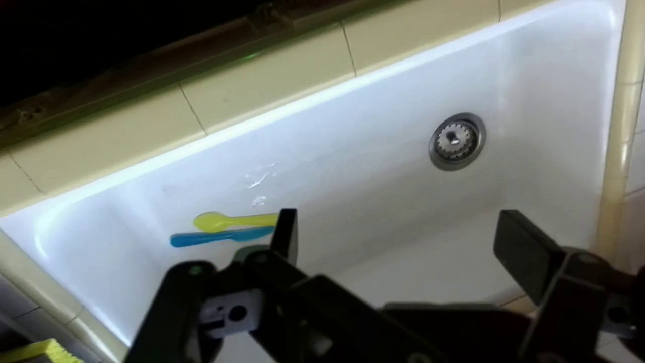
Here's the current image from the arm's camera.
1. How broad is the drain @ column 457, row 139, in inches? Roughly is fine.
About 4 inches.
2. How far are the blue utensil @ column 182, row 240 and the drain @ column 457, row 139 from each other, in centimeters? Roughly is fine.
It comes to 50 centimeters.
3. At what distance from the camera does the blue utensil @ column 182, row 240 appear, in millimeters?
Depth: 597 millimeters.
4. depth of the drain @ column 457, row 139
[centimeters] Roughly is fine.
Close to 65 centimeters.
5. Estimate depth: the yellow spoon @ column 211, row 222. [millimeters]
Somewhere near 600 millimeters.
